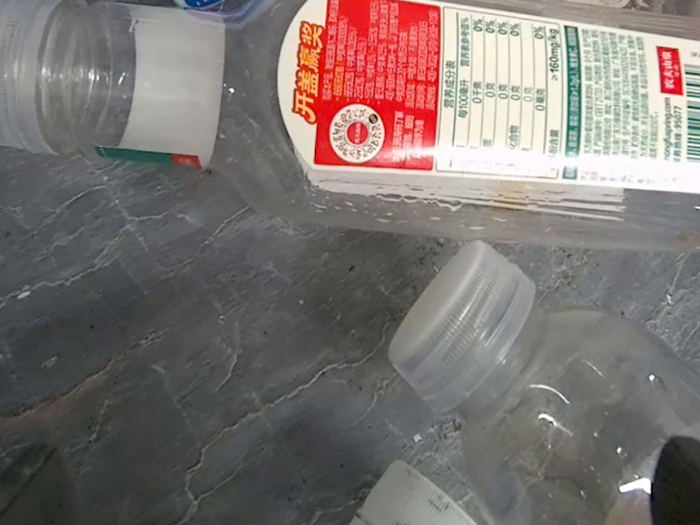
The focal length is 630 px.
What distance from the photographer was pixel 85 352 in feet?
0.605

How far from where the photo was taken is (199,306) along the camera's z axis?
19.2 centimetres

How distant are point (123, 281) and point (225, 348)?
0.113 ft

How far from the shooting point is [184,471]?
18.6 centimetres

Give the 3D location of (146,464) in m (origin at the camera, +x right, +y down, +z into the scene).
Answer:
(-0.054, 0.048, 0.184)

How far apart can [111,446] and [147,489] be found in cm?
1.4

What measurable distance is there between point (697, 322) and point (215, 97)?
18.2 cm

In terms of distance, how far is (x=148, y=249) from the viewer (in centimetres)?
19.1

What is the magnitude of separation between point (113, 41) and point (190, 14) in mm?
20

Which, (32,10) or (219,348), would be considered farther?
(219,348)

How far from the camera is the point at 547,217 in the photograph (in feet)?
0.514

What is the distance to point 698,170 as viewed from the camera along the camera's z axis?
0.496 feet

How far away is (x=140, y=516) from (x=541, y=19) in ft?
0.524

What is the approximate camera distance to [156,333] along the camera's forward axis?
0.188 metres

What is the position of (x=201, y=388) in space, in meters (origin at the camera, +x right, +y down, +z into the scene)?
(-0.042, 0.031, 0.189)

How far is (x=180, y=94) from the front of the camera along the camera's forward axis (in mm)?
156

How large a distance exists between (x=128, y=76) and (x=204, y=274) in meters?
0.061

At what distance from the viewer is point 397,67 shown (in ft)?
0.479

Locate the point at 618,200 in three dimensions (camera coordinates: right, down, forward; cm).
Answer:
(6.6, -1.5, 15.2)

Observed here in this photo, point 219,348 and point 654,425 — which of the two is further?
point 219,348
